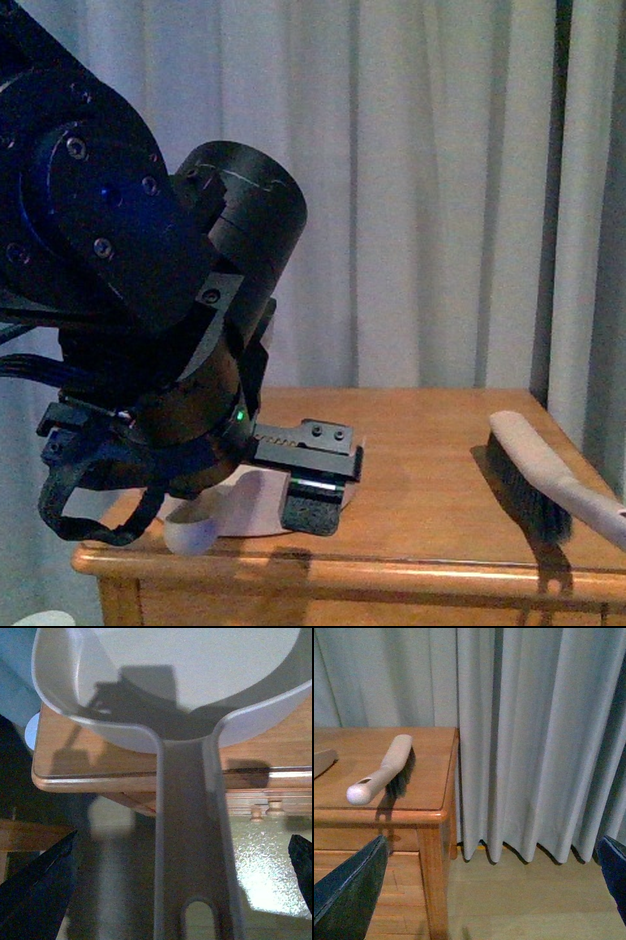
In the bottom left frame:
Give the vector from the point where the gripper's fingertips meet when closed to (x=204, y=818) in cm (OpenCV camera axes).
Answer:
(0.9, -0.8, 0.7)

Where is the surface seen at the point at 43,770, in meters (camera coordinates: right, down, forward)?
(-0.092, -0.011, 0.215)

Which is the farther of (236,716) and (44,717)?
(44,717)

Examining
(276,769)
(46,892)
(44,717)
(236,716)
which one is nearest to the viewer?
(46,892)

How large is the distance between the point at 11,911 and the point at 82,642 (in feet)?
0.77

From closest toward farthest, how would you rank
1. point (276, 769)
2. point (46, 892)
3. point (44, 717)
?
point (46, 892)
point (276, 769)
point (44, 717)

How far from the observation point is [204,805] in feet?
0.36

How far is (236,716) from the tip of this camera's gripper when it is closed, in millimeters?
66

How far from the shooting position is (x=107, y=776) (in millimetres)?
199

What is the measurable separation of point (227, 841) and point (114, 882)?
2.034 feet

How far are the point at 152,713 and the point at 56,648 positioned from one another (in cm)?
9.9

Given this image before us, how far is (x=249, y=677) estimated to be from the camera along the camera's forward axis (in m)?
0.20

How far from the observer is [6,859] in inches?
20.17

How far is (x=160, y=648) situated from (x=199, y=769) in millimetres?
148

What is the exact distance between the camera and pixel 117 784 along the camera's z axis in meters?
0.20

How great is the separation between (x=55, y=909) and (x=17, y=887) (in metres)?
0.01

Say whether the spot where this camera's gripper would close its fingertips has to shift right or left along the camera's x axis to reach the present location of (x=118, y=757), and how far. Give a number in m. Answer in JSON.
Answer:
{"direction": "left", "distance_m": 0.040}

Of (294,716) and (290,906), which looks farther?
(290,906)

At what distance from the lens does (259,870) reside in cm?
59.2

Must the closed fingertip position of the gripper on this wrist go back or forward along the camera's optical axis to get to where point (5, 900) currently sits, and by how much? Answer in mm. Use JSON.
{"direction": "back", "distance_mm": 32}

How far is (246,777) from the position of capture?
180 mm

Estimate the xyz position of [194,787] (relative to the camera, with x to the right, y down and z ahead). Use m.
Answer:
(0.017, 0.002, 0.115)

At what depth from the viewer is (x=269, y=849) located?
600mm

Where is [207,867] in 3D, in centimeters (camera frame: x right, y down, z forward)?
(2.0, 3.2, 10.0)

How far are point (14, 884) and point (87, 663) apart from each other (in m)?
0.20

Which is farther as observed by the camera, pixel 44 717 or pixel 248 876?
pixel 248 876

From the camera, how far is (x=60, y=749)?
215 mm
